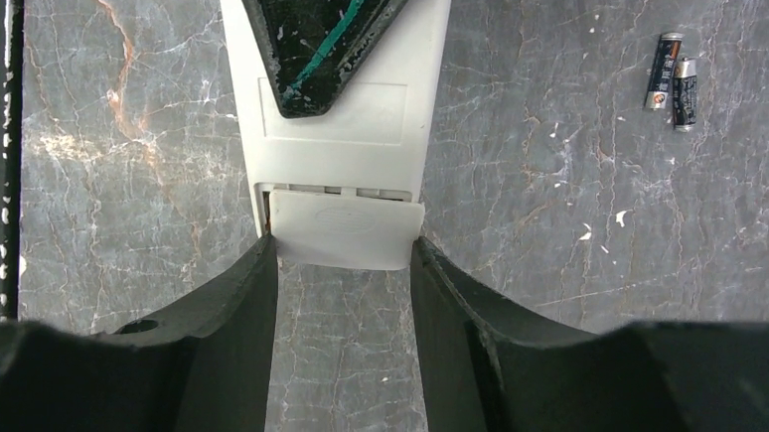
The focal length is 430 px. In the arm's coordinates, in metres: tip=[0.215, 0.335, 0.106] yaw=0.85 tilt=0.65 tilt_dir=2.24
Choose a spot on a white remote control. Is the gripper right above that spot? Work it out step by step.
White remote control: at (339, 124)
Going straight down, the gripper lands at: (345, 243)
Gap right in the image ≈ -0.006 m
Gap up in the image ≈ 0.043 m
Image right, in the arm's axes = (cos(yaw), sin(yaw)) = (cos(0.85), sin(0.85)) = (0.660, 0.751)
Image up, in the arm's axes = (-sin(yaw), cos(yaw)) = (-0.751, 0.660)
Move = gap right × image right + gap up × image up = -0.006 × (0.660, 0.751) + 0.043 × (-0.751, 0.660) = (-0.036, 0.024) m
Goal = tip + move = (0.215, 0.335) + (-0.036, 0.024) = (0.179, 0.359) m
Length of the move = √((-0.036)² + 0.024²) = 0.043 m
Lined up (within 0.02 m)? 0.043 ≥ 0.02, so no
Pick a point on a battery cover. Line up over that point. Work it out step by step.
Battery cover: at (347, 233)
Going straight down, the gripper lands at: (345, 243)
Gap right in the image ≈ -0.001 m
Gap up in the image ≈ 0.006 m
Image right, in the arm's axes = (cos(yaw), sin(yaw)) = (cos(0.85), sin(0.85)) = (0.660, 0.751)
Image up, in the arm's axes = (-sin(yaw), cos(yaw)) = (-0.751, 0.660)
Move = gap right × image right + gap up × image up = -0.001 × (0.660, 0.751) + 0.006 × (-0.751, 0.660) = (-0.005, 0.003) m
Goal = tip + move = (0.215, 0.335) + (-0.005, 0.003) = (0.210, 0.338) m
Length of the move = √((-0.005)² + 0.003²) = 0.006 m
Lined up already (within 0.02 m)? 0.006 < 0.02, so yes
